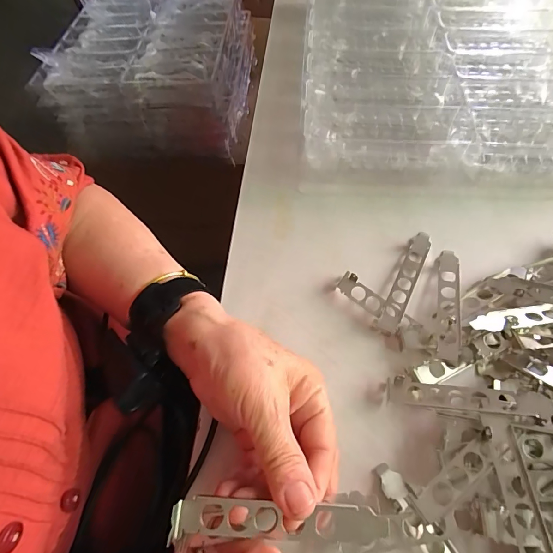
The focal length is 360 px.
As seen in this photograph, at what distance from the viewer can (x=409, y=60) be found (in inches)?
16.70

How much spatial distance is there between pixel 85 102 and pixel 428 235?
64.2 cm

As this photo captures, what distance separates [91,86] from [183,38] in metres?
0.197

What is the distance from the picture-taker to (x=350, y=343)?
312 mm

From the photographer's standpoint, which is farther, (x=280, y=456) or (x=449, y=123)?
(x=449, y=123)

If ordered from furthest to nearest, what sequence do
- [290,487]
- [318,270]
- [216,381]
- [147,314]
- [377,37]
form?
[377,37]
[318,270]
[147,314]
[216,381]
[290,487]

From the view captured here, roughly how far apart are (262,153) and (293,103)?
9.4 cm

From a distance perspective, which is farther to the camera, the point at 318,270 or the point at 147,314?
the point at 318,270

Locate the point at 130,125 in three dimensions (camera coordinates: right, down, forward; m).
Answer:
(-0.279, -0.291, 0.683)

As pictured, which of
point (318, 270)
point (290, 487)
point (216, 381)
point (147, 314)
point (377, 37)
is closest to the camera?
point (290, 487)

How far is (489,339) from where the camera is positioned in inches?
11.74

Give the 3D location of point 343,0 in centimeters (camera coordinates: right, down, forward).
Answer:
(10.1, -41.4, 49.8)

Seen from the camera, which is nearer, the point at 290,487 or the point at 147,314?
the point at 290,487

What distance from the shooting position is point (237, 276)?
357 mm

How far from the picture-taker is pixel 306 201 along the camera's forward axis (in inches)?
15.19

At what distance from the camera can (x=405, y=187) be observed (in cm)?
38.3

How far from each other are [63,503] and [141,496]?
66mm

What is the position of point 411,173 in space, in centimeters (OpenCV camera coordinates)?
(15.0, -11.5, 37.8)

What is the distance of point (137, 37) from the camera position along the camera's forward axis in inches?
27.16

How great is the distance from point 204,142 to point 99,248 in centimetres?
46.7

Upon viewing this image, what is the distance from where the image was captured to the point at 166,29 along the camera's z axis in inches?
27.18

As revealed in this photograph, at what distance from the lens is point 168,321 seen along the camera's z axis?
26.6 cm

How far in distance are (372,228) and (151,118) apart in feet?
1.685
